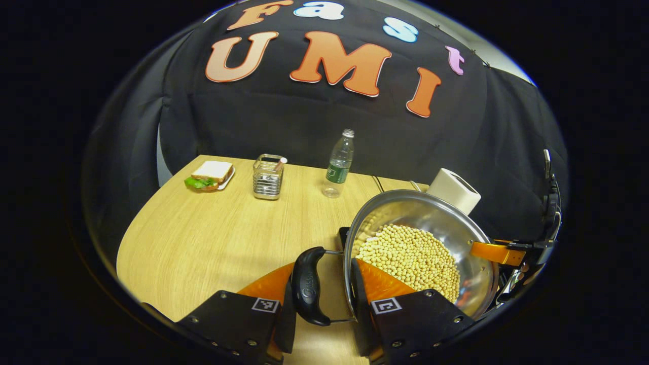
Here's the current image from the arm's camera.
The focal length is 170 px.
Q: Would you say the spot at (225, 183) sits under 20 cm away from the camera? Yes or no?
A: no
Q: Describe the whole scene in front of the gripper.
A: A light wooden table stands before a black cloth backdrop decorated with large colourful letters. On it are a sandwich, a small boxy container, a bottle and a white object, with a shiny metal pan of pale yellow beans at the right. Black and orange gripper fingers reach in from the bottom near a black handle, and part of another gripper is at the pan's right side.
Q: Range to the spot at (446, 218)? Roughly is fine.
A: 23 cm
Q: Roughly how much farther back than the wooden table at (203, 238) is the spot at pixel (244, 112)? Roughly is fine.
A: 31 cm
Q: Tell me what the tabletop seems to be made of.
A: Light-coloured wood or wood laminate.
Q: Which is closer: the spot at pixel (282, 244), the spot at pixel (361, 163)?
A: the spot at pixel (282, 244)
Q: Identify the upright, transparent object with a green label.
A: It is a plastic bottle.
